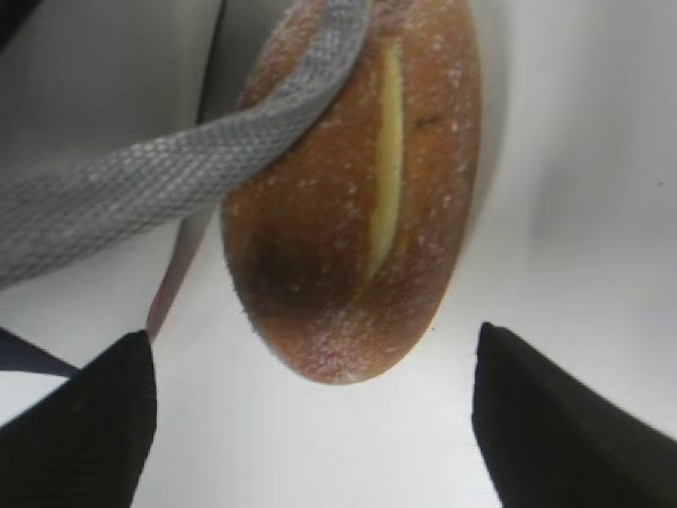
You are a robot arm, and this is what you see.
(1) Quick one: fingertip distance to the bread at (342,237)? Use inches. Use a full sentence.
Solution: Distance from the claw tips to the bread at (342,237) is estimated at 1.2 in.
